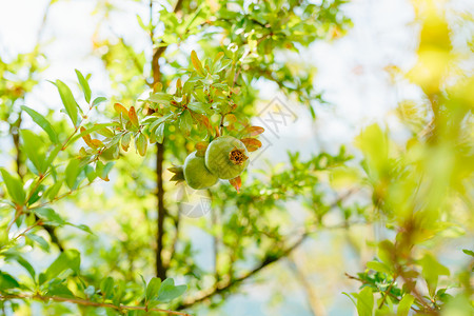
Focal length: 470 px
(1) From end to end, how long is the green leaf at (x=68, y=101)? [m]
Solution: Approximately 0.059 m.
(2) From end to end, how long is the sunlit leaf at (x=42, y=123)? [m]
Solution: Approximately 0.060 m.
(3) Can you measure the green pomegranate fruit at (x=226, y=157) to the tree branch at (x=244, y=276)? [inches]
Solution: roughly 22.3 in
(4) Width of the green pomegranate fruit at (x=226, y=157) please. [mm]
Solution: Roughly 52 mm.
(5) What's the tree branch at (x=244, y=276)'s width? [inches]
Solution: I'd put it at 0.5 in.
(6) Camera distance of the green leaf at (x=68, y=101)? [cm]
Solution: Roughly 56.5 cm from the viewpoint.
